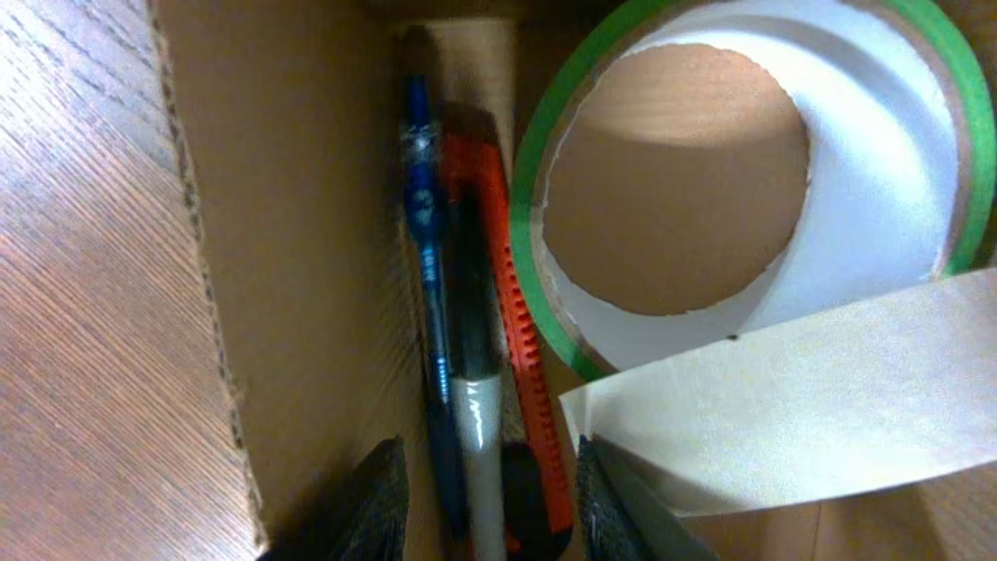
Estimate the left/right move needed to align the gripper with the blue pen. [centimeters] Left 1.8 centimeters
How far should the fingers shift up or down, in the wrist frame, to be in line with the blue pen (centimeters)? Up 3.3 centimeters
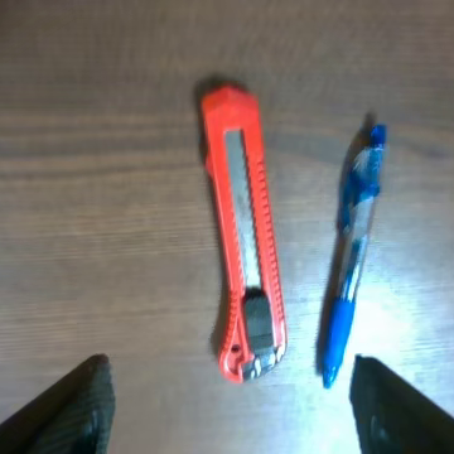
Estimate the left/right move needed to align the gripper with the blue pen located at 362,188. [centimeters] Right 6.1 centimeters
How far should the fingers shift up or down, in the wrist frame, to be in line with the blue pen (centimeters)? Up 0.6 centimeters
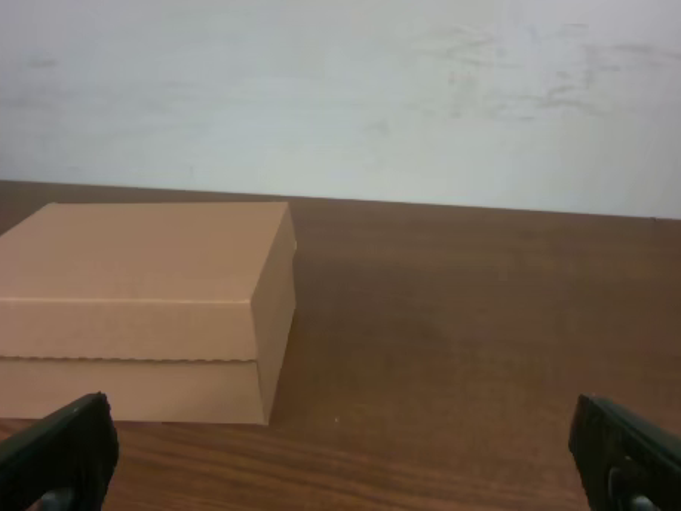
Estimate the left/right move needed to align the gripper with the box located at 125,300. [centimeters] Left 12.3 centimeters
